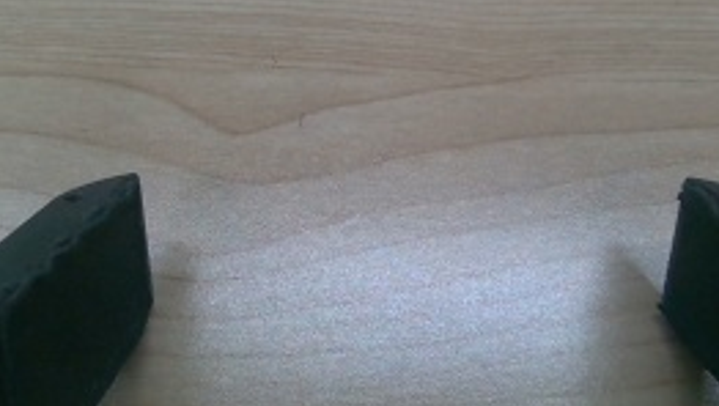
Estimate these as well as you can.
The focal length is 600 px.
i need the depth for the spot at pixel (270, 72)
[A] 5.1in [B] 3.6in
A
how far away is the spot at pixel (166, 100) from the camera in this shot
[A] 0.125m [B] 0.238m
A
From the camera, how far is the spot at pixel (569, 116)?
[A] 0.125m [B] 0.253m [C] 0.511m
A
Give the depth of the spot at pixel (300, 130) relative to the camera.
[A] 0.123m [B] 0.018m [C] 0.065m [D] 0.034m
A
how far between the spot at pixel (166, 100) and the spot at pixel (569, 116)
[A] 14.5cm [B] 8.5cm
B
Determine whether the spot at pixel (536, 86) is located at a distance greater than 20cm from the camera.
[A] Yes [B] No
B
